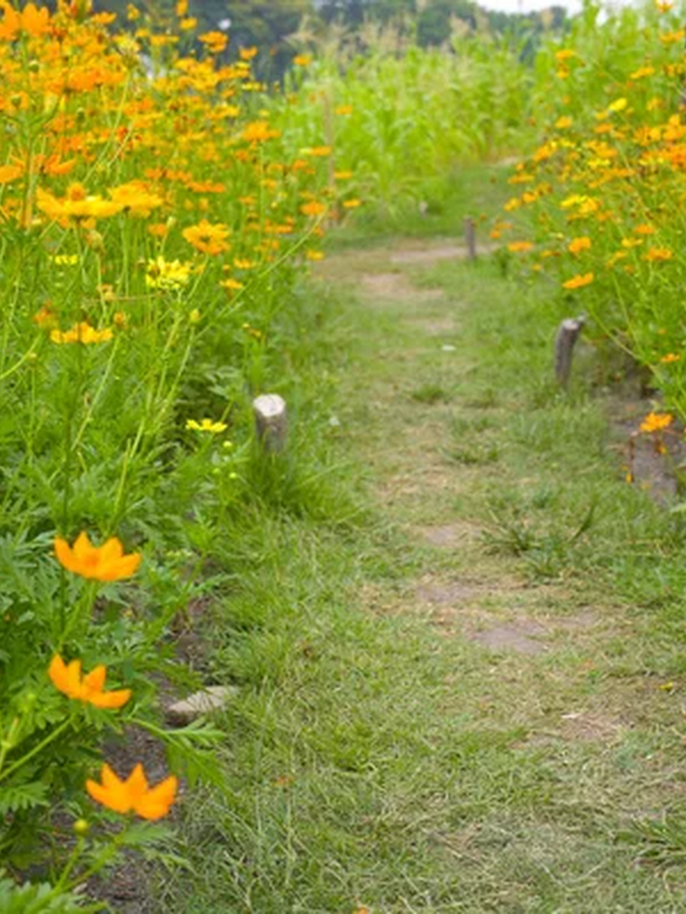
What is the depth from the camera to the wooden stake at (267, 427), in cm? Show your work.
Edges: (267, 393), (276, 454)
Actual size parallel to the image plane ≈ 17.4 cm
Apparent size = √((276 - 267)² + (454 - 393)²) = 62 px
Focal length ≈ 1280 px
Distance from the camera = focal length × actual size / apparent size = 1280 × 17.4 / 62 = 359.2 cm
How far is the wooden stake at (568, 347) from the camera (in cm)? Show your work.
Edges: (578, 317), (559, 386)
Actual size parallel to the image plane ≈ 27.3 cm
Apparent size = √((578 - 559)² + (386 - 317)²) = 72 px
Distance from the camera = focal length × actual size / apparent size = 1280 × 27.3 / 72 = 485.3 cm
